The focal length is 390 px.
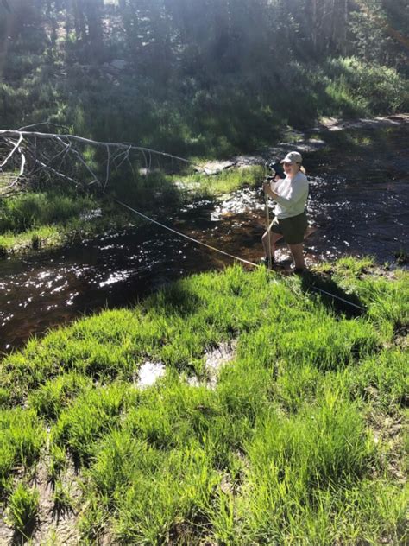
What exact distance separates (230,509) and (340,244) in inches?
260

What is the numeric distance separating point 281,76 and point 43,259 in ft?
77.8

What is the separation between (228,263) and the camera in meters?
8.01

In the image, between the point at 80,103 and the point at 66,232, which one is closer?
the point at 66,232

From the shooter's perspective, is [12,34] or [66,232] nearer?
[66,232]

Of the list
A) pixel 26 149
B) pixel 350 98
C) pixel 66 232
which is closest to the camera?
pixel 66 232

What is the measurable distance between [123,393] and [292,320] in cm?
242

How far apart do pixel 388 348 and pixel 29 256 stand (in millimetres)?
7592

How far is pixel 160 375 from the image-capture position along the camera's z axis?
4.54 metres

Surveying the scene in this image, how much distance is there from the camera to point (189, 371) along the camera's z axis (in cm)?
456

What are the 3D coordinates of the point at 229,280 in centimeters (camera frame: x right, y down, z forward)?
(43, 12, 660)

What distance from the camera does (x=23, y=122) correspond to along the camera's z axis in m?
16.4

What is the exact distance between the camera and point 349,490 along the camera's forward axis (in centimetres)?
282

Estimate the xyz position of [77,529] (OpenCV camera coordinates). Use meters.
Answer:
(-0.95, 1.90, 2.88)

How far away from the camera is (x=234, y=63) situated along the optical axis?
30062mm

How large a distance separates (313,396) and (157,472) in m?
1.69

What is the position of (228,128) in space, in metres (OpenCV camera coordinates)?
(1.10, -6.67, 17.91)

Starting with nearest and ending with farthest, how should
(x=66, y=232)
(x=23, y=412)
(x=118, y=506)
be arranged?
1. (x=118, y=506)
2. (x=23, y=412)
3. (x=66, y=232)

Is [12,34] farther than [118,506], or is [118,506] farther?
[12,34]

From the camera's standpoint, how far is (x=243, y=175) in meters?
13.4

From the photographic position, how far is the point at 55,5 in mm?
41125

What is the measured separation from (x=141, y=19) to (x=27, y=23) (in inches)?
398

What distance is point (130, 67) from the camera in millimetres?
27406
